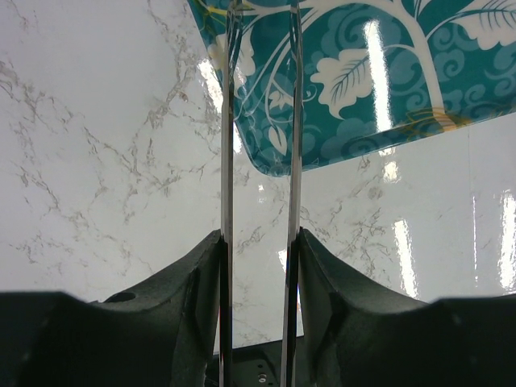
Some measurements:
left/right shift for the marble located at (110, 92) (inches; count right as positive) = -4.5
gripper tip distance to the teal floral tray located at (400, 72) (inches) = 6.3
distance camera to the marble located at (110, 92) (inches) = 9.4
